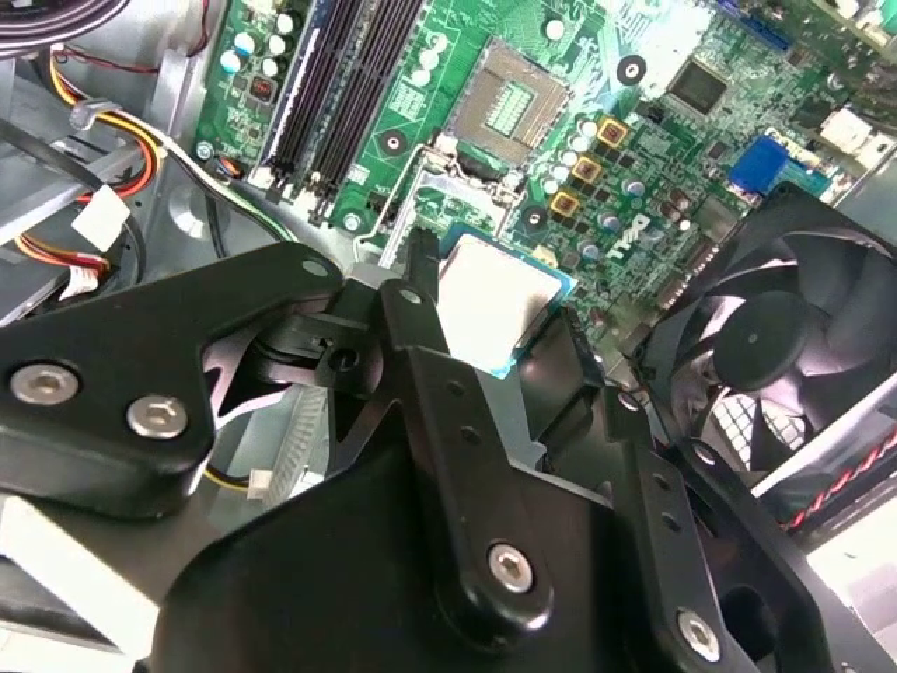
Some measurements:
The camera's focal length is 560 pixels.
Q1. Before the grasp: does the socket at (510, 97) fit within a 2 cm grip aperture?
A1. No.

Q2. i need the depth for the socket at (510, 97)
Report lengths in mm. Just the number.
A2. 237

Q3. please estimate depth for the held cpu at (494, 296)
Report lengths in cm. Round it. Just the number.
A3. 15

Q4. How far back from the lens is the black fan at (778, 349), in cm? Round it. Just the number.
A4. 18

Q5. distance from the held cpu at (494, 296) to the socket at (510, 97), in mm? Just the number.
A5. 127

